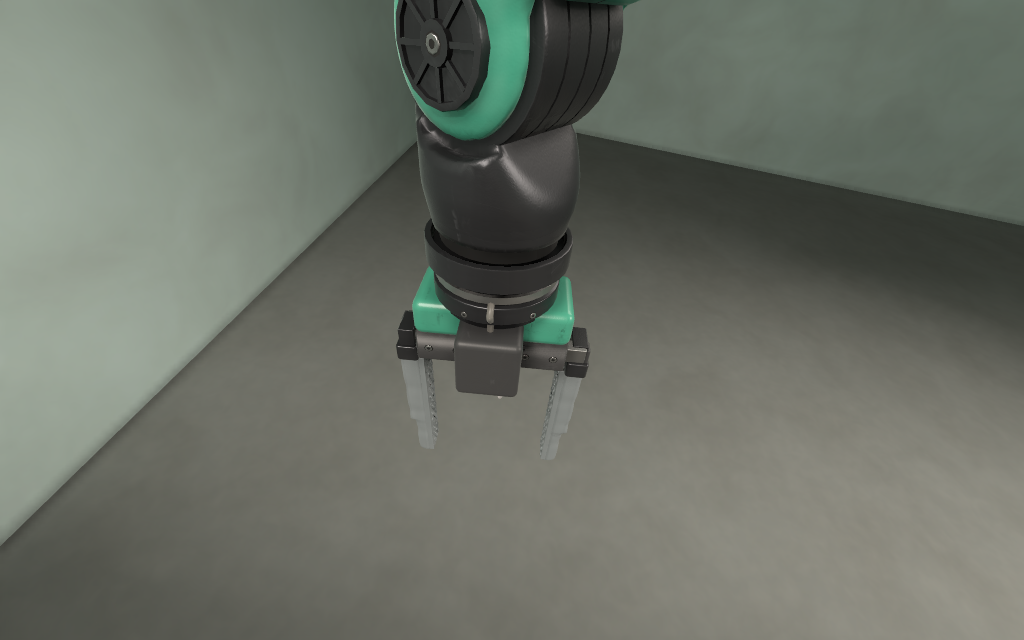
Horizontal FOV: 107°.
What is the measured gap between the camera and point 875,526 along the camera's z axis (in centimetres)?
120.7

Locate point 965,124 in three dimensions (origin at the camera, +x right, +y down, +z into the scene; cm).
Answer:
(320.3, -138.1, 270.2)

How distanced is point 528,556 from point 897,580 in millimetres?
1077

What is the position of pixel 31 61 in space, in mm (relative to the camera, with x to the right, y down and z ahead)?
(-971, -522, 773)

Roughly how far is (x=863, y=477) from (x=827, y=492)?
18.1 cm

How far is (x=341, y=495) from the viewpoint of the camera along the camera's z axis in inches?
42.36

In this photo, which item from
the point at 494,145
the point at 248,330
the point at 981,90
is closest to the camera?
the point at 494,145

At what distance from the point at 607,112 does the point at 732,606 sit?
322.0 cm

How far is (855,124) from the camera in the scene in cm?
282.9

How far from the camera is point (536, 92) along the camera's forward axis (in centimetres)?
11.1

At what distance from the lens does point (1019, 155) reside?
276.1 centimetres

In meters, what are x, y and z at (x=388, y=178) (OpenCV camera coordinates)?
(-0.751, -0.861, 2.327)

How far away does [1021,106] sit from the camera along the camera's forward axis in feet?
8.459

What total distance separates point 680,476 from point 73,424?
5.663 ft

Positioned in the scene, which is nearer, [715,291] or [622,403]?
[622,403]

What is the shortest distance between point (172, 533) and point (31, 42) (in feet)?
3.670

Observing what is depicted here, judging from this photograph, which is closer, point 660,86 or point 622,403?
point 622,403

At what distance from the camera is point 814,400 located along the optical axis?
5.030 feet

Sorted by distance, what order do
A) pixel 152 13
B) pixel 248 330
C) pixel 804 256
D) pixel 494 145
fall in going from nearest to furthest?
pixel 494 145 → pixel 152 13 → pixel 248 330 → pixel 804 256

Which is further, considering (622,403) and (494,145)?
(622,403)

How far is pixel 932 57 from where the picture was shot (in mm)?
2501

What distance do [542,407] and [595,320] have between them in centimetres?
52.8

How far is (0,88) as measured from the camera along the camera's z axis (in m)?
0.741
